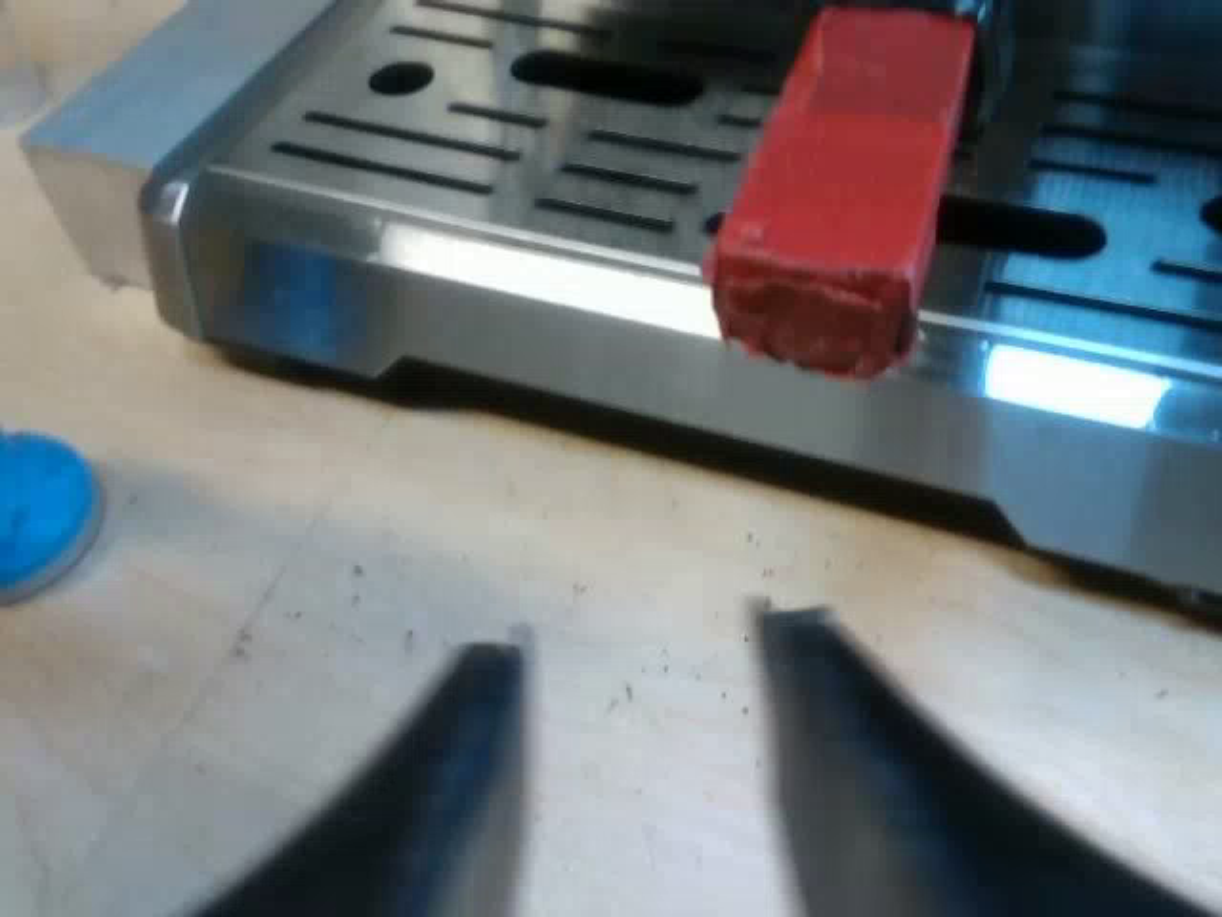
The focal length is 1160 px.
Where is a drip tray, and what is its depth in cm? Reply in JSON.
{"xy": [573, 287], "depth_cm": 27.6}
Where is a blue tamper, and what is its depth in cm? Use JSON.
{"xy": [29, 516], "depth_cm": 29.3}
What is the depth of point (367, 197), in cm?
29.7
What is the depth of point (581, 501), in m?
0.301
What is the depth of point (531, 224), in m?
0.286
